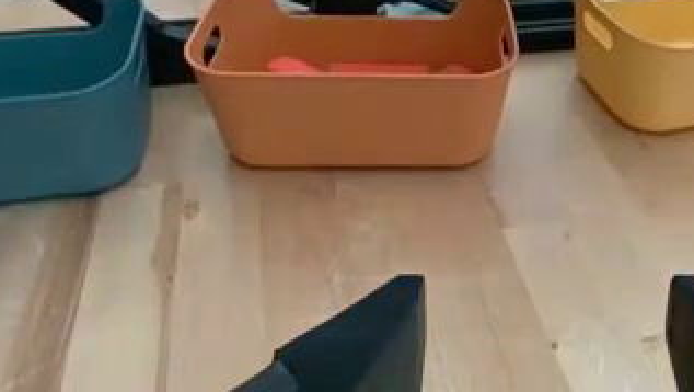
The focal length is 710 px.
**For this image, determine the depth of point [500, 38]. (in cm) Just the number.**
48.7

**Looking from the camera, how much further away is point [662, 47] than point [320, 369] in cm? Just the number.**
35.5

**Please tell me the depth of point [298, 187] as seen from the camera. (in cm) Just the number.**
46.8

**Estimate the distance from the camera to point [684, 217]. (in cm) Just the number.**
41.5

**What's the length of the vector from point [432, 5] to point [684, 217] in cm? Just the number.**
25.5

**Tell me the distance between the camera and point [360, 38]. (in cm) Just the number.**
53.6

